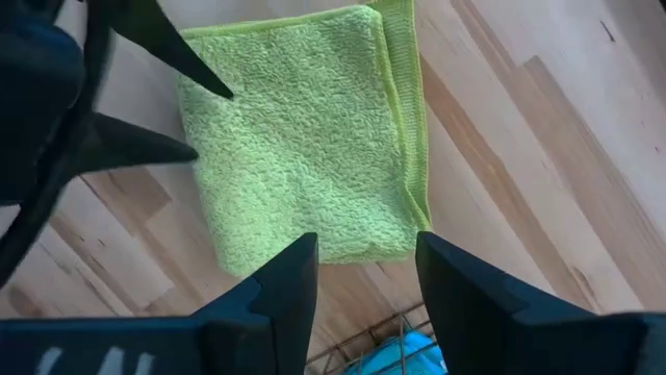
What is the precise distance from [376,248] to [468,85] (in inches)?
4.70

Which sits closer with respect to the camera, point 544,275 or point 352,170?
point 352,170

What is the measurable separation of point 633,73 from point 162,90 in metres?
0.299

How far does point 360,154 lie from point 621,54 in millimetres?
172

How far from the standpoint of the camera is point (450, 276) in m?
0.080

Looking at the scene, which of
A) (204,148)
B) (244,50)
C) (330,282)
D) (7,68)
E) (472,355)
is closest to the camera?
(472,355)

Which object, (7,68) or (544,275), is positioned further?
(544,275)

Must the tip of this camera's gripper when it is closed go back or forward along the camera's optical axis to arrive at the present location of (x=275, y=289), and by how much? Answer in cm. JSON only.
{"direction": "back", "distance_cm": 4.1}

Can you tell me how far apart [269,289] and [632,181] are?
0.262 metres

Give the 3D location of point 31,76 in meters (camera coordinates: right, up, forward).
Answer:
(-0.099, 0.036, 0.108)

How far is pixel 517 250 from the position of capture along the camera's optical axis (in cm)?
23.5

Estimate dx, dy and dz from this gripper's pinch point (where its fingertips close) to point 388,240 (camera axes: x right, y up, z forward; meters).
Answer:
(0.023, -0.015, 0.110)

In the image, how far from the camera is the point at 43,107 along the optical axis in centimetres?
11.5

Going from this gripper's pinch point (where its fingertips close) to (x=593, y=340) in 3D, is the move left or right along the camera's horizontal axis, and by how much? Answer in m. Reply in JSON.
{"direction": "right", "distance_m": 0.021}

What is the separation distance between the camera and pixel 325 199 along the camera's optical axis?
0.219 m

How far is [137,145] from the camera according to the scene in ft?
0.542

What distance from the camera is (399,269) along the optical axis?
0.241 metres

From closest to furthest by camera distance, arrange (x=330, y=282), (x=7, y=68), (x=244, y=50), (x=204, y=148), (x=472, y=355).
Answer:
(x=472, y=355)
(x=7, y=68)
(x=244, y=50)
(x=204, y=148)
(x=330, y=282)

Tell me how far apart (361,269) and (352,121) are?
0.348 ft

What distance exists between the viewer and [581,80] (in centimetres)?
21.0

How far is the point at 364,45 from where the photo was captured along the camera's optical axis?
7.59 inches

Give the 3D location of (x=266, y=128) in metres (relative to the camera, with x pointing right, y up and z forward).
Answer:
(-0.044, 0.037, 0.210)

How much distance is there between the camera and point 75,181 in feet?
0.774

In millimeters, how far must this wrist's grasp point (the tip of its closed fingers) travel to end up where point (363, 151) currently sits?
107

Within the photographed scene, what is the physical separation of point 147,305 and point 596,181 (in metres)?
0.333

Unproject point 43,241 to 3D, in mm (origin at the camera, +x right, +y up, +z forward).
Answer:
(-218, -39, 246)

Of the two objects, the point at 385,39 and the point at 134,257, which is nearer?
the point at 385,39
